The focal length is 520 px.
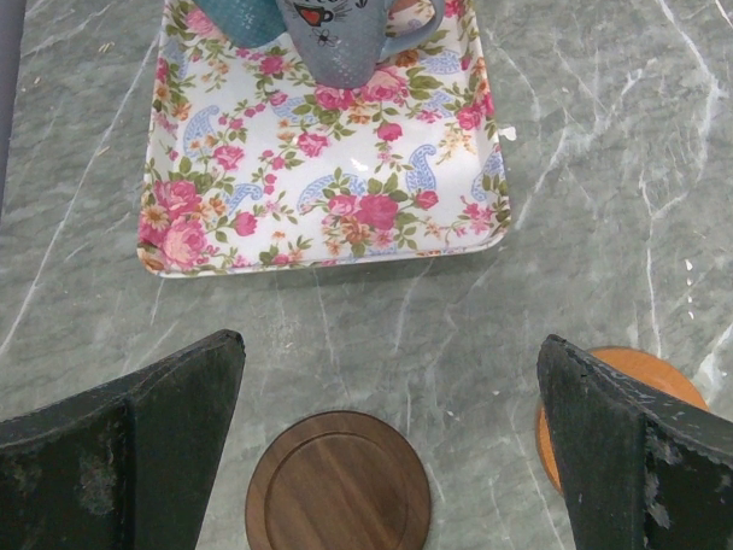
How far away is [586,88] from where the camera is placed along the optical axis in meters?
0.339

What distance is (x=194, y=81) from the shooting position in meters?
0.364

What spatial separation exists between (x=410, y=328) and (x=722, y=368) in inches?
6.72

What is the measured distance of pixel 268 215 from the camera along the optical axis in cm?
32.0

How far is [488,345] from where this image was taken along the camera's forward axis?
0.923 feet

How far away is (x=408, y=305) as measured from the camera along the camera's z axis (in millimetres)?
294

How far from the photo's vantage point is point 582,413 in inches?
4.20

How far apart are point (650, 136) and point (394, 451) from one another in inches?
9.95

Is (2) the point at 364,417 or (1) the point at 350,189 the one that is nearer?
(2) the point at 364,417

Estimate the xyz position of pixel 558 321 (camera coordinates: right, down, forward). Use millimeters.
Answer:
(108, 26, 283)

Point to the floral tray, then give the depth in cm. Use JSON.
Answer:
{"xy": [321, 216], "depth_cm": 31.7}

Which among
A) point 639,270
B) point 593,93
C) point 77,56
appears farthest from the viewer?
point 77,56

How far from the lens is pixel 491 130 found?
1.033ft

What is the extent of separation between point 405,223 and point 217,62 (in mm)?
182

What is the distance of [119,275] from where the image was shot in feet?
1.042

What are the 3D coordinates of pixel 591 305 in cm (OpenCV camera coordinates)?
(12.7, 1.7, 28.4)

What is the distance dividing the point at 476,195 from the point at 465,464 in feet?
0.508

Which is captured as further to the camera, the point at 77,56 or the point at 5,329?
the point at 77,56

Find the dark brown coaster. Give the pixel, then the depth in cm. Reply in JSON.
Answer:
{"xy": [339, 491], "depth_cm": 25.5}
